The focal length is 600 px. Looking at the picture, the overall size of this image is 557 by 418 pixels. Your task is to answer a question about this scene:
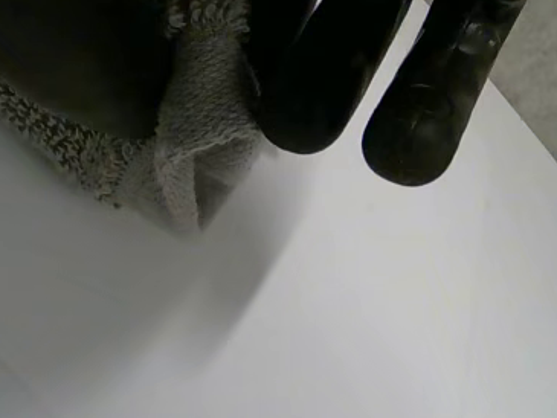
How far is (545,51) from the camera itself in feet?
1.837

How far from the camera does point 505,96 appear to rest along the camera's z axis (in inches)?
23.17

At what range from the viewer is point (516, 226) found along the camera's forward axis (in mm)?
412

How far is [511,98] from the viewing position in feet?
1.928

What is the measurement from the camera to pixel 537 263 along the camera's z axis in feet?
1.317
